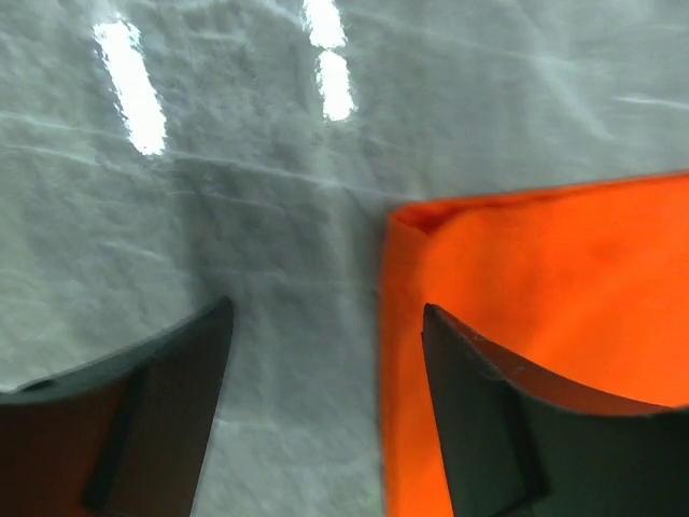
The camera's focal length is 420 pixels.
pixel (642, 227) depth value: 6.5 inches
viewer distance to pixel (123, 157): 5.0 inches
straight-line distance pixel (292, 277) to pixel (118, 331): 2.5 inches
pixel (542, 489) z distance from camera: 2.5 inches
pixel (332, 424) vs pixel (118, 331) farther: pixel (332, 424)
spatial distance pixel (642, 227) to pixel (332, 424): 5.9 inches
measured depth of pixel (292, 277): 5.9 inches
